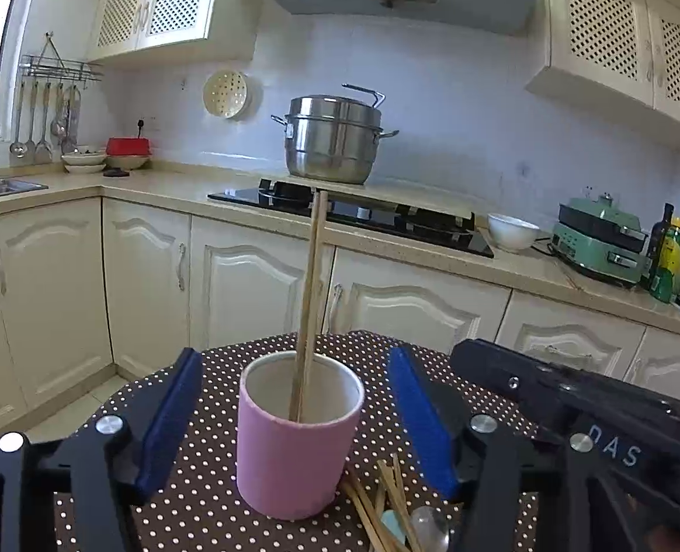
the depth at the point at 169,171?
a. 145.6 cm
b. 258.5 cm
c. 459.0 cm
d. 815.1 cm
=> a
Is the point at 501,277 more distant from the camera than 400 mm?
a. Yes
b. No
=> a
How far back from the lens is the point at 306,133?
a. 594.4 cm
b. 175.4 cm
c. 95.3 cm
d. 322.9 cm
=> c
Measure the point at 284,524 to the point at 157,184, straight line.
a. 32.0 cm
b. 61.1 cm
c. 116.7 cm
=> c
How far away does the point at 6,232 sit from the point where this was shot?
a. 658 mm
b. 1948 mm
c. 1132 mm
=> a
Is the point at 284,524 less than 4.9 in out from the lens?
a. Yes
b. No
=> b
